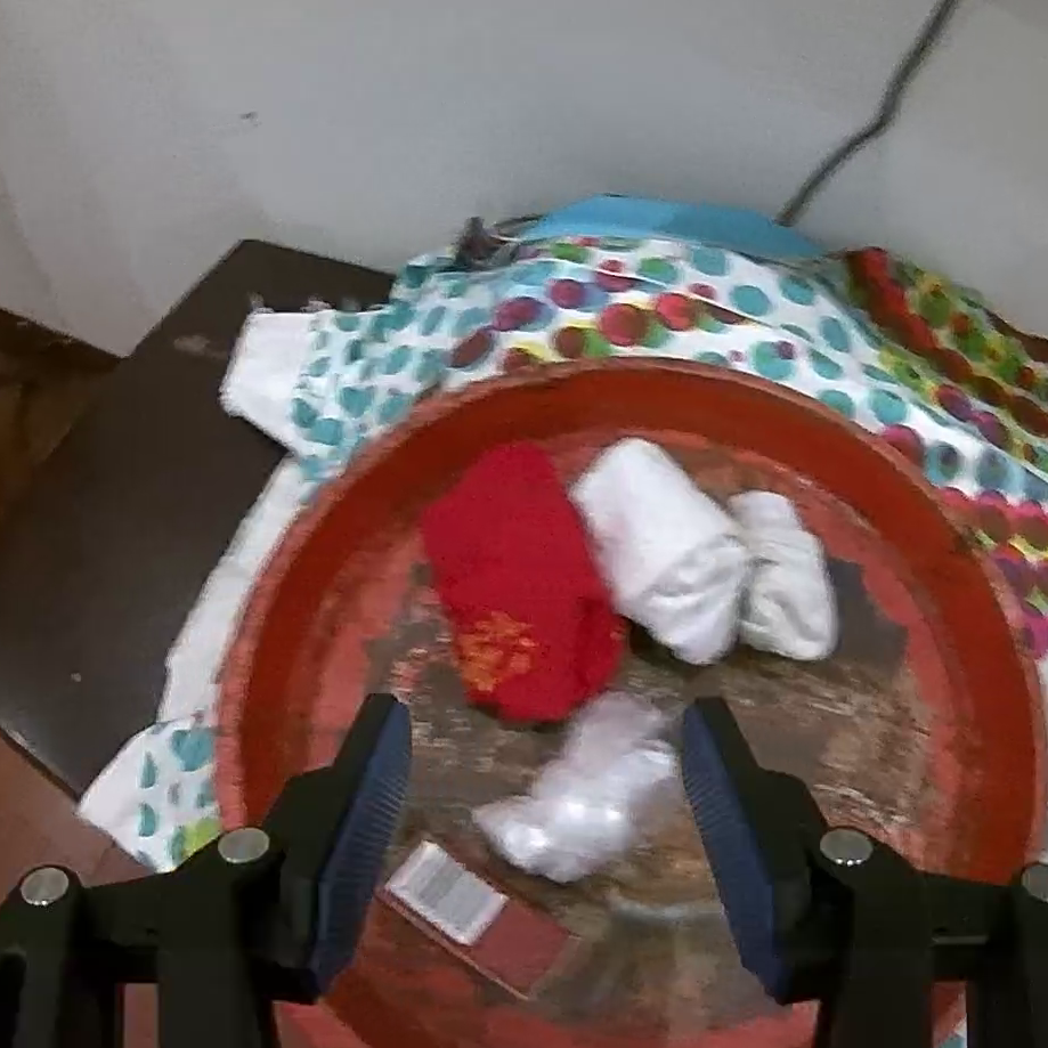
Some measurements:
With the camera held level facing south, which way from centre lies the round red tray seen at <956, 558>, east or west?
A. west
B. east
A.
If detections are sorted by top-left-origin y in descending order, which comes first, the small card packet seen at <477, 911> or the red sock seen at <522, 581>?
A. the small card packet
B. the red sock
A.
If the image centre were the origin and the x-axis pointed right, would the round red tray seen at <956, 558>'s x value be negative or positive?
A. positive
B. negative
A.
